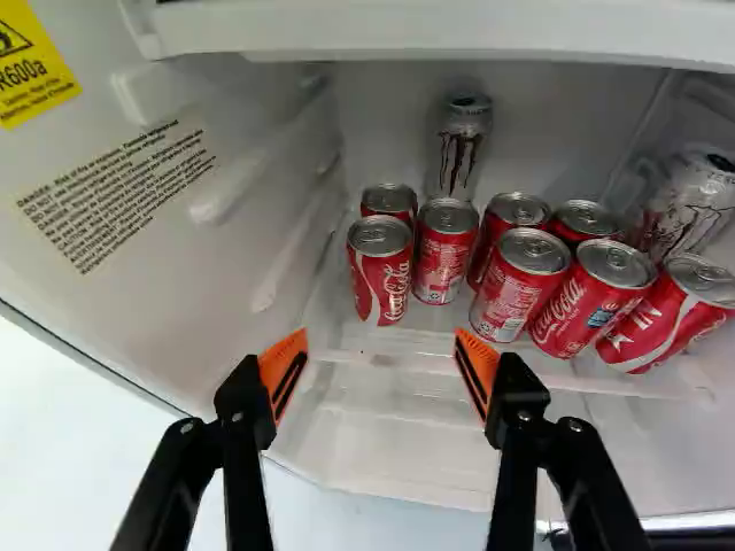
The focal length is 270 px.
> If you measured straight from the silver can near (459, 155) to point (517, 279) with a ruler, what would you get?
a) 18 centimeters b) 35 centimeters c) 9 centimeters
a
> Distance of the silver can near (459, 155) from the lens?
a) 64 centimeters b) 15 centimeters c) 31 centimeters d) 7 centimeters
c
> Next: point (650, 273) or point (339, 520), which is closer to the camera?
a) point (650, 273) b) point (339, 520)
a
